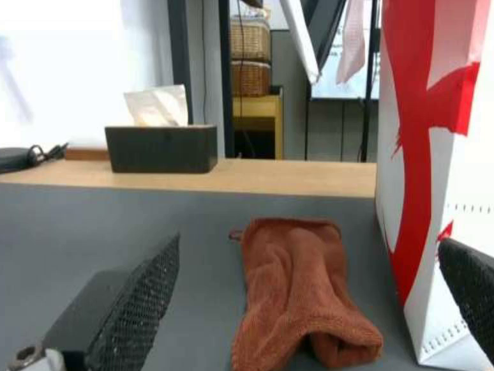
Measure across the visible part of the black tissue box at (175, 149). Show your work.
Actual size ≈ 24.5 cm
Edges: (108, 149), (216, 149)
Apparent size = 216 - 108 = 108 px
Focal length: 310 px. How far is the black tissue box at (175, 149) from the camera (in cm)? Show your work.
Depth = focal length · actual size / apparent size = 310 · 24.5 / 108 = 70.3 cm
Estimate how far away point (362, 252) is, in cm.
38.8
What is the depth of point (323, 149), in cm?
266.5
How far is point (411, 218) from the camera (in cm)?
26.4
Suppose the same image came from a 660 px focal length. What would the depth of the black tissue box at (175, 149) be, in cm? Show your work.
Depth = focal length · actual size / apparent size = 660 · 24.5 / 108 = 149.7 cm
